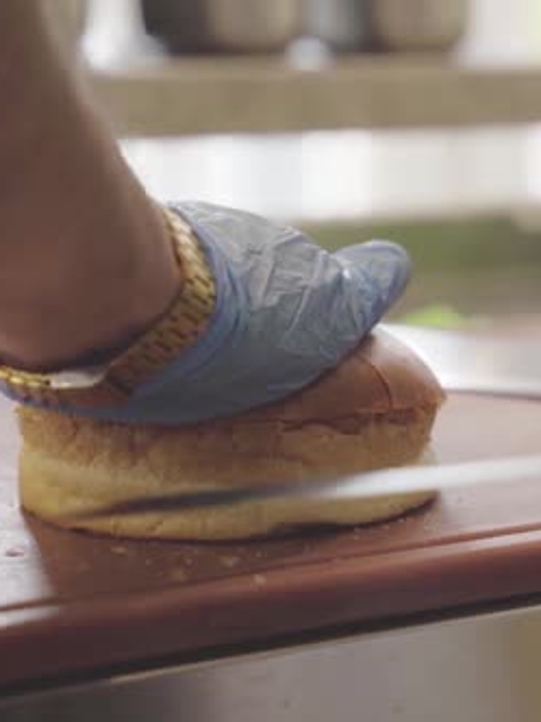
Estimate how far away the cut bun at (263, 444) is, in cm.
103.5
